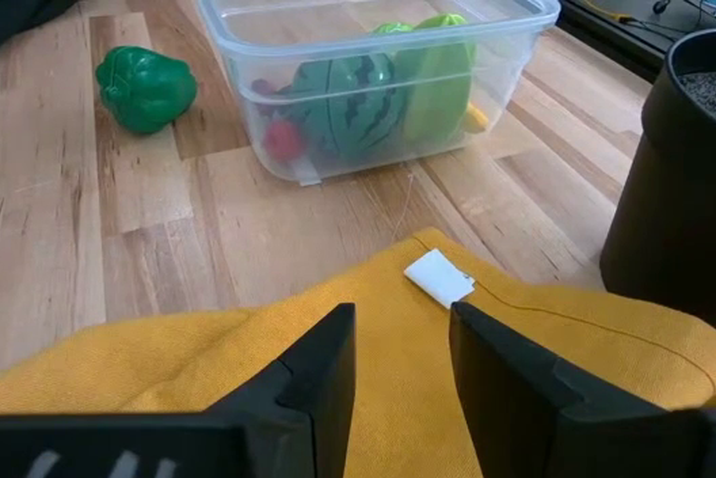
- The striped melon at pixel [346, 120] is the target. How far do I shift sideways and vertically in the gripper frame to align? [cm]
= left: 2.0, up: 3.7
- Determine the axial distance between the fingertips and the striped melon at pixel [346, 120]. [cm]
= 13.6
